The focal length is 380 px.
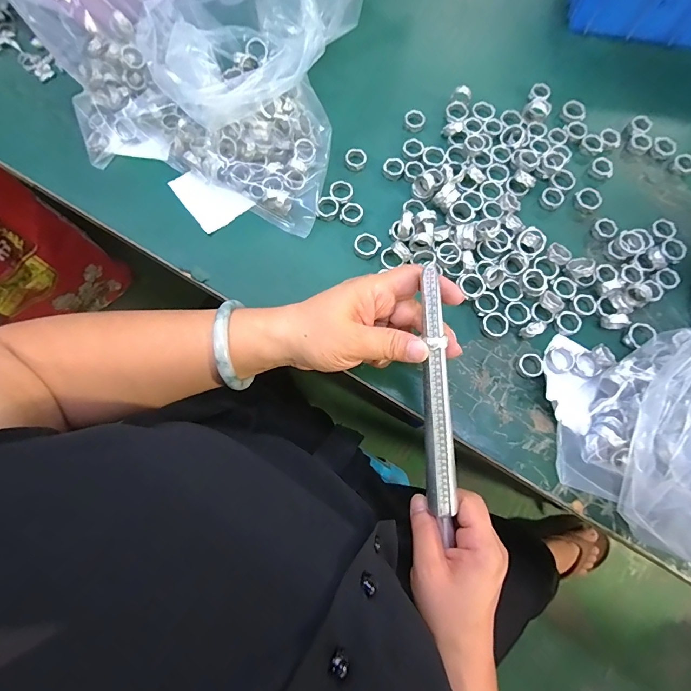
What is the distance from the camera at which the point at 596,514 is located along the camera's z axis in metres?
0.295

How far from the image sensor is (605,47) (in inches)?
16.57

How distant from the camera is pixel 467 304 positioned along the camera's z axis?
1.102 feet

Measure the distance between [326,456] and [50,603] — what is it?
226 millimetres

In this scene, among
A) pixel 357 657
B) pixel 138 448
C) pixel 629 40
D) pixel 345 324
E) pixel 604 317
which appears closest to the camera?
pixel 357 657

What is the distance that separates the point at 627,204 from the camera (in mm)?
366

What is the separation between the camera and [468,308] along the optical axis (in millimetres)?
336

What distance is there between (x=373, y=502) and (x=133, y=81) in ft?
1.493

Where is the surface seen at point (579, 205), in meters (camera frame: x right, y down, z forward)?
(0.228, -0.136, 0.367)

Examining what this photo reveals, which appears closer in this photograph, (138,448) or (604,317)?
(138,448)

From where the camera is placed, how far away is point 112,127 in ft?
1.206

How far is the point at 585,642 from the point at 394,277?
1127mm

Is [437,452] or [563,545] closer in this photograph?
[437,452]

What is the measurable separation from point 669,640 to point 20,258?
5.612 feet

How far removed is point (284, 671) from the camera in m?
0.145

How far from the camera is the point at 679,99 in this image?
401mm

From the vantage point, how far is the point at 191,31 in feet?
1.124

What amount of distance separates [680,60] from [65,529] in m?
0.669

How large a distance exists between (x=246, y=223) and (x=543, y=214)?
28.6cm

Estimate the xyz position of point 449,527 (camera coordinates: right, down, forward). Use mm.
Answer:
(79, 140, 289)

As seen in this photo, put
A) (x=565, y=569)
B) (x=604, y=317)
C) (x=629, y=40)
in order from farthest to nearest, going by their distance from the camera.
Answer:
(x=565, y=569) → (x=629, y=40) → (x=604, y=317)

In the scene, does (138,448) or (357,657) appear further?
(138,448)

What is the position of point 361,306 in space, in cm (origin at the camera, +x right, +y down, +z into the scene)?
(1.1, -2.6, 25.5)
